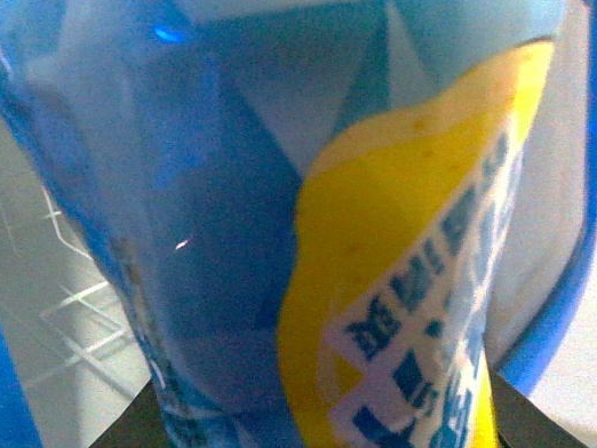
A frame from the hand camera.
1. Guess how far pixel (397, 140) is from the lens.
6.7 centimetres
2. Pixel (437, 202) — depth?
6.5 centimetres
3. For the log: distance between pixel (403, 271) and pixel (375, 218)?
0.9 centimetres
